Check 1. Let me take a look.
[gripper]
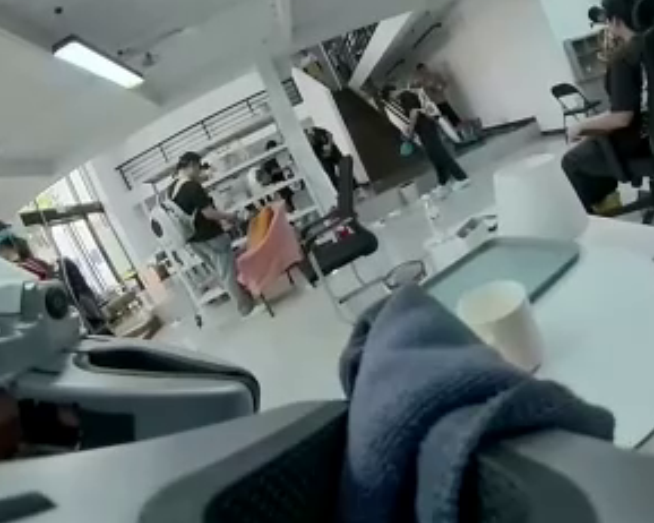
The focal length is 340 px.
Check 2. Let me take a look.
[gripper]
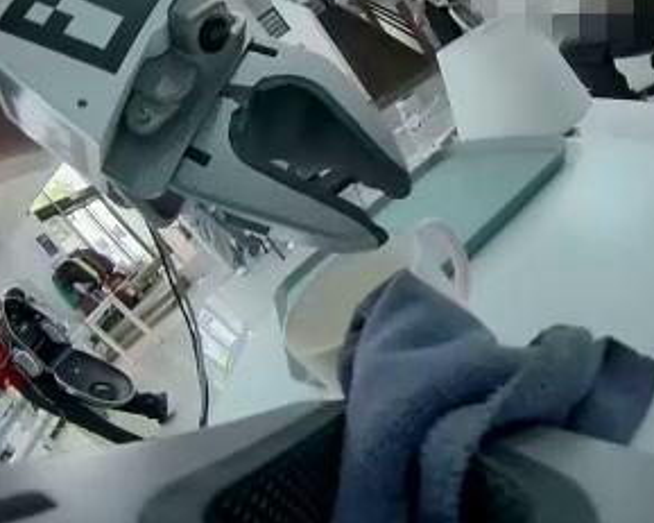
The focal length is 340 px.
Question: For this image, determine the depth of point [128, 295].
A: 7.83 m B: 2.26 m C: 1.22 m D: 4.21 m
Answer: D

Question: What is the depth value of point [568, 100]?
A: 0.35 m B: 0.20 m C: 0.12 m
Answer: A

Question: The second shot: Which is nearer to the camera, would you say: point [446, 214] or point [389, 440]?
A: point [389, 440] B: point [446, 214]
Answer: A

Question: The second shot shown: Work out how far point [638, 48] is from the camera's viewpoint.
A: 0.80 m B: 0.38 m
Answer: A

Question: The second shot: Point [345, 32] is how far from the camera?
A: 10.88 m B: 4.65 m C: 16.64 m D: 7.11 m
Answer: B

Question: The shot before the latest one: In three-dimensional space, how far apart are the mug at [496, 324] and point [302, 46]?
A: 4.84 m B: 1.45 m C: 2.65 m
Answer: A

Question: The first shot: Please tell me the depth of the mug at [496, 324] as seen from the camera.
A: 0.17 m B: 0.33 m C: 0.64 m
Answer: B

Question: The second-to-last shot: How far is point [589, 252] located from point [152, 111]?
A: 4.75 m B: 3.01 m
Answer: A

